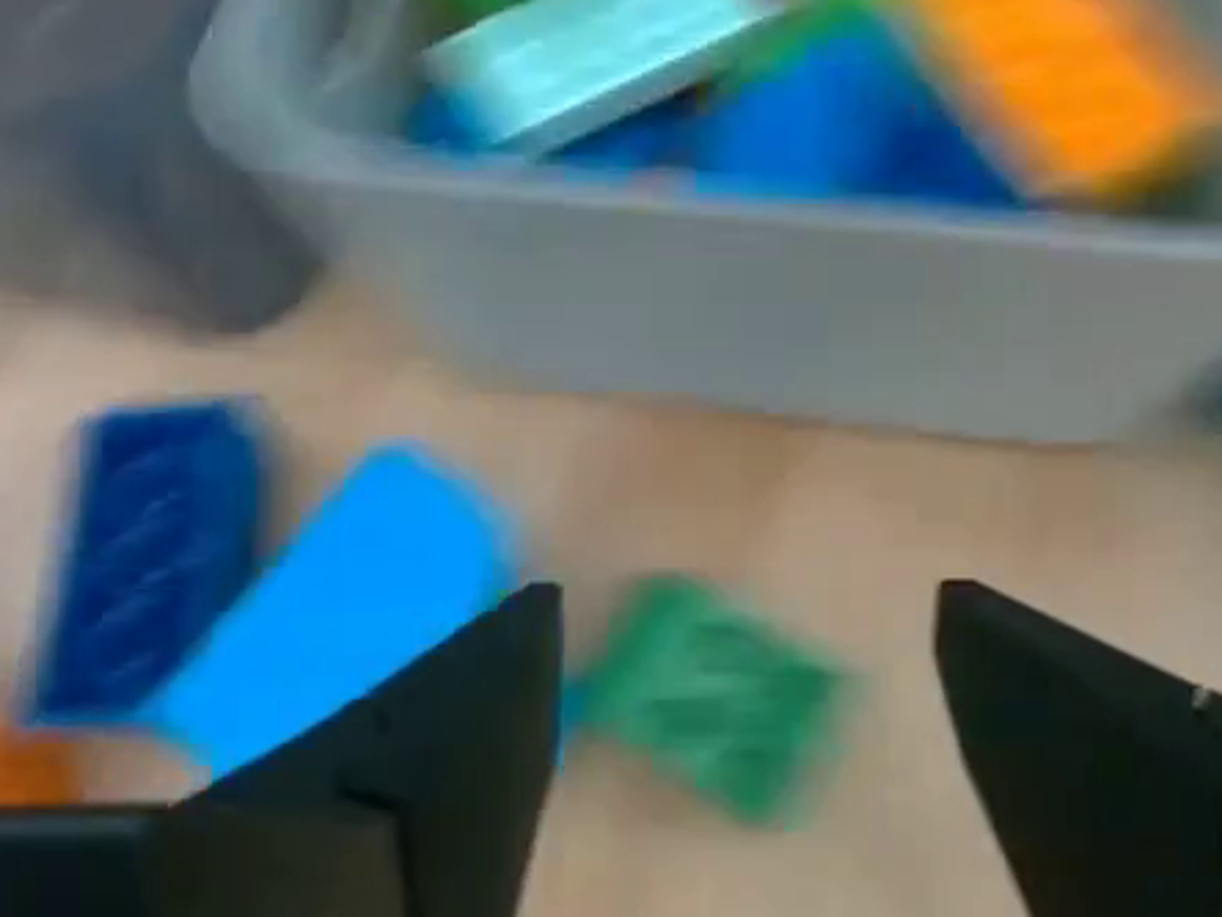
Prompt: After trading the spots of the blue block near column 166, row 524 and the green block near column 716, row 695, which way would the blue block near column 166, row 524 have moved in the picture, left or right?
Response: Right

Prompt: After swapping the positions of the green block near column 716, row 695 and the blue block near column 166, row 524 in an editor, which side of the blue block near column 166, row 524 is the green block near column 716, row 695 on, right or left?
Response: Left

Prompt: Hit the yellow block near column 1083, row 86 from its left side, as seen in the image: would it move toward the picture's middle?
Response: No

